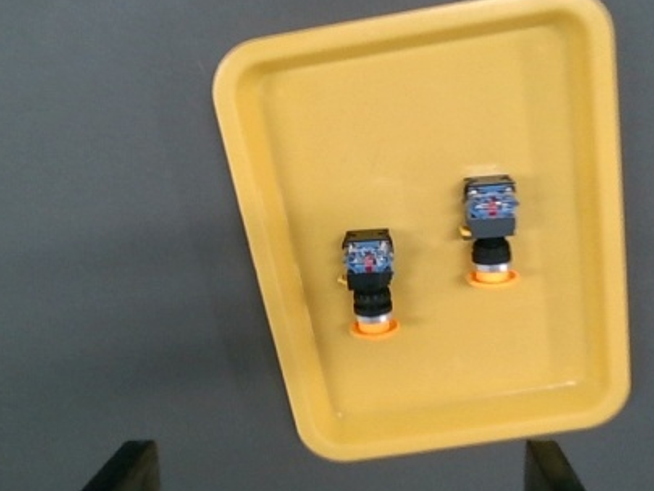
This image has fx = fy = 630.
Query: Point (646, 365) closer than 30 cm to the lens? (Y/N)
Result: N.
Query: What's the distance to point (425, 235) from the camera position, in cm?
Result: 48 cm.
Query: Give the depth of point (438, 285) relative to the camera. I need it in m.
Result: 0.49 m.
